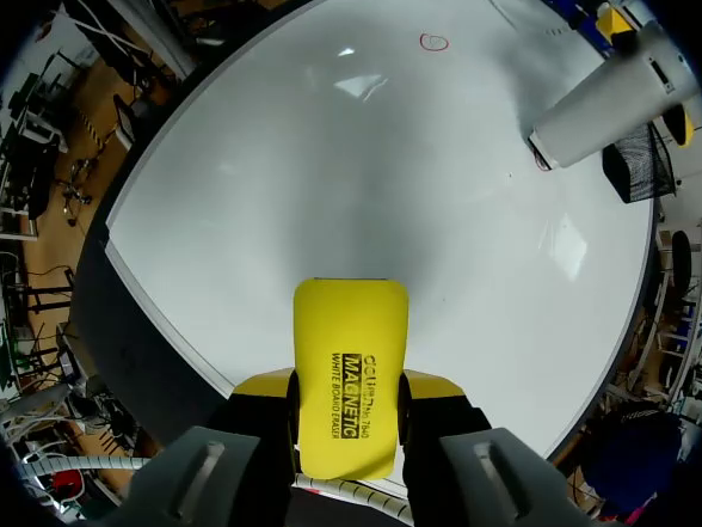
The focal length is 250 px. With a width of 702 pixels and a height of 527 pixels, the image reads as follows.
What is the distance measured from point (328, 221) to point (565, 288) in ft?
0.736

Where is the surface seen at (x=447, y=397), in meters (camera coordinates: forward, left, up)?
(0.076, -0.034, -0.047)

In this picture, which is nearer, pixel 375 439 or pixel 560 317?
pixel 375 439

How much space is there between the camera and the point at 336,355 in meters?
0.093

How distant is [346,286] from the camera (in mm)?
98

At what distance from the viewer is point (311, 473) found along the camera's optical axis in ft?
0.286

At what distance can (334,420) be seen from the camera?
0.294 feet

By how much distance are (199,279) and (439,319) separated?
0.616ft

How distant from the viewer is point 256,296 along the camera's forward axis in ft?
0.573

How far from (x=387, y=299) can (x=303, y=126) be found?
0.155 m

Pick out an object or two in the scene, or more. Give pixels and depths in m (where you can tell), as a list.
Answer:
- probe [599,102]
- eraser [351,379]: 0.092 m

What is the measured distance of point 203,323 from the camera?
0.175m

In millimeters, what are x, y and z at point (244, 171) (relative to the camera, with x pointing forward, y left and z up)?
(176, 84, 72)

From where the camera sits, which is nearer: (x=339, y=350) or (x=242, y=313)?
(x=339, y=350)

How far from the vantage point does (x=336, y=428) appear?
8.9 cm

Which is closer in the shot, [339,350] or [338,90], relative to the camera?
[339,350]

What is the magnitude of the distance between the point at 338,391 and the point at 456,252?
13.1cm

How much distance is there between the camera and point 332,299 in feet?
0.317
